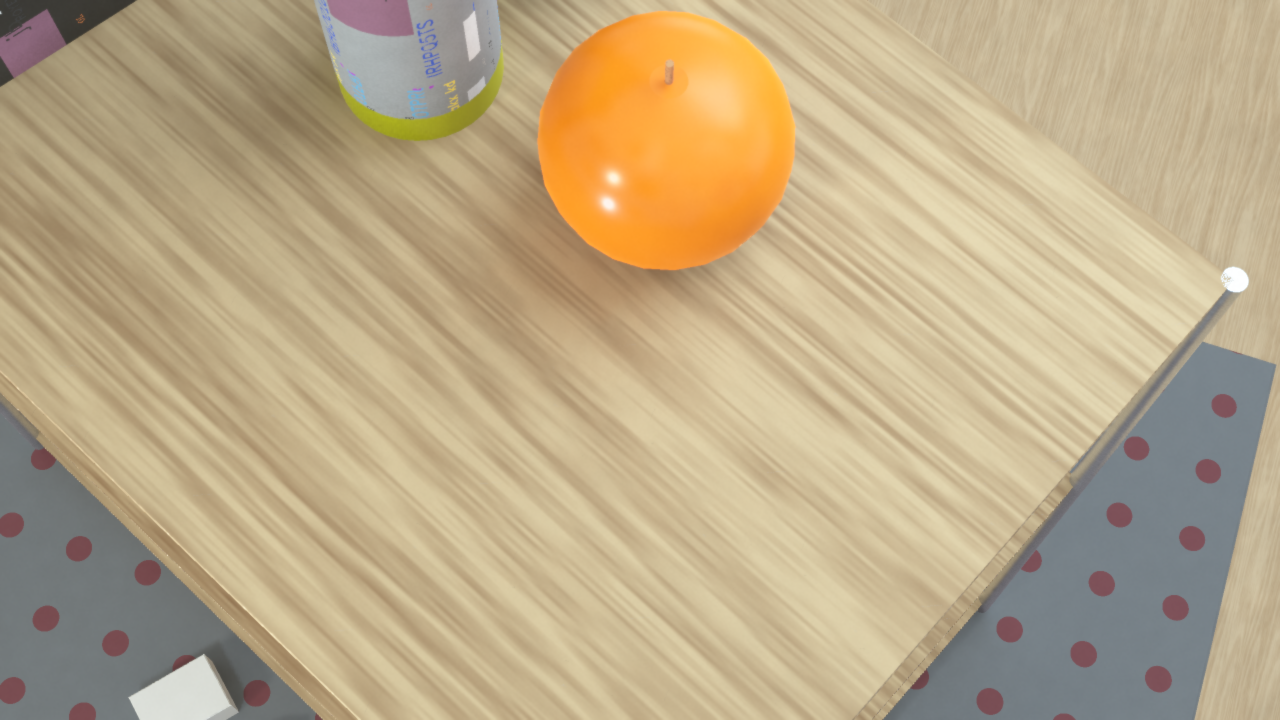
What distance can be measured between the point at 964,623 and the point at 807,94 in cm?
45.8

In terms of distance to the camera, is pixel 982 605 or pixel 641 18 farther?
pixel 982 605

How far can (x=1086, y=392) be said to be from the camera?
573 mm

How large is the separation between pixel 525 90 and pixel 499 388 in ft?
0.354

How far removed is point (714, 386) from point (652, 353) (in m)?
0.023

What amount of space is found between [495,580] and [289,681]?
459mm

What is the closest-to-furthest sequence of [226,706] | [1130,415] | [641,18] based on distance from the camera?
1. [641,18]
2. [1130,415]
3. [226,706]

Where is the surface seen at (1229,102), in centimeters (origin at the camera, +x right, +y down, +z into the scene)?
(62.4, -27.3, 191.1)

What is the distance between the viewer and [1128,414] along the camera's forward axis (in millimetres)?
701

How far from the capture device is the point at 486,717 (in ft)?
1.753

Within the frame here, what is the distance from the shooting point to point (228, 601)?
767mm

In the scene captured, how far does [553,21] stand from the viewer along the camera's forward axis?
62.1 cm

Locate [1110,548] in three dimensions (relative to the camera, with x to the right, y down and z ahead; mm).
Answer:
(266, 106, 1019)

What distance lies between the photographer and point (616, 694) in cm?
53.7

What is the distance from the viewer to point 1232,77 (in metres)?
1.922

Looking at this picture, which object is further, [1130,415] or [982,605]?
[982,605]

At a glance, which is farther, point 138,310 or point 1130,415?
point 1130,415

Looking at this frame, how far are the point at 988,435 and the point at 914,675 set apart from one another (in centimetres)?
43.6

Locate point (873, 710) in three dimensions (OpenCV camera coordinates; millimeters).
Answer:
(97, 146, 752)

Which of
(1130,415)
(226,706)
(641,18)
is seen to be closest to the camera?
(641,18)

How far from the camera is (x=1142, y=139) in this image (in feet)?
6.213

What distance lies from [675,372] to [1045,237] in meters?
0.131

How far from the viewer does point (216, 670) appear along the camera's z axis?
98.6 cm
